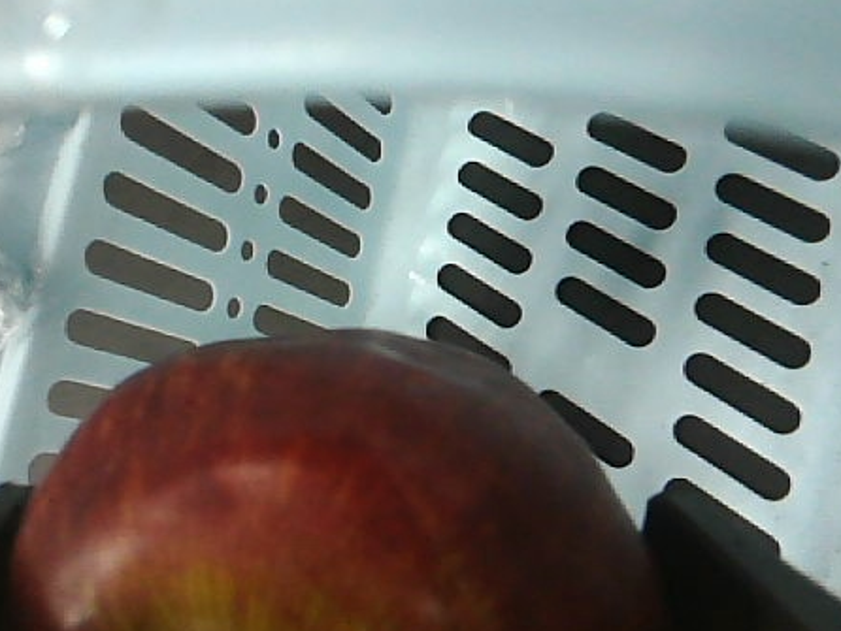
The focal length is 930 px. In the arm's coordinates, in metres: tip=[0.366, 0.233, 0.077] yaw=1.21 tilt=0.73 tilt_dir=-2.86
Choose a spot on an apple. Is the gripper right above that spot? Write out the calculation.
Apple: pixel (327, 569)
Where the gripper would land: (359, 558)
Offset right in the image ≈ 0.017 m, ignoring height (the point only appears left of the landing spot because of the viewpoint)
Offset up in the image ≈ 0.001 m
Image right, in the arm's axes = (cos(yaw), sin(yaw)) = (cos(1.21), sin(1.21)) = (0.353, 0.936)
Image up, in the arm's axes = (-sin(yaw), cos(yaw)) = (-0.936, 0.353)
Move = offset right · image right + offset up · image up = 0.017 · (0.353, 0.936) + 0.001 · (-0.936, 0.353) = (0.005, 0.016) m
Target = tip + move = (0.366, 0.233) + (0.005, 0.016) = (0.371, 0.249) m
Distance to move = √(0.005² + 0.016²) = 0.017 m
Lined up (within 0.02 m)? 0.017 < 0.02, so yes
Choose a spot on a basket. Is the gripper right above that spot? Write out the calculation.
Basket: pixel (621, 151)
Where the gripper would land: (359, 558)
Offset right in the image ≈ 0.004 m
Offset up in the image ≈ 0.116 m
Image right, in the arm's axes = (cos(yaw), sin(yaw)) = (cos(1.21), sin(1.21)) = (0.353, 0.936)
Image up, in the arm's axes = (-sin(yaw), cos(yaw)) = (-0.936, 0.353)
Move = offset right · image right + offset up · image up = 0.004 · (0.353, 0.936) + 0.116 · (-0.936, 0.353) = (-0.107, 0.045) m
Target = tip + move = (0.366, 0.233) + (-0.107, 0.045) = (0.259, 0.278) m
Distance to move = √((-0.107)² + 0.045²) = 0.116 m
Lined up (within 0.02 m)? 0.116 ≥ 0.02, so no
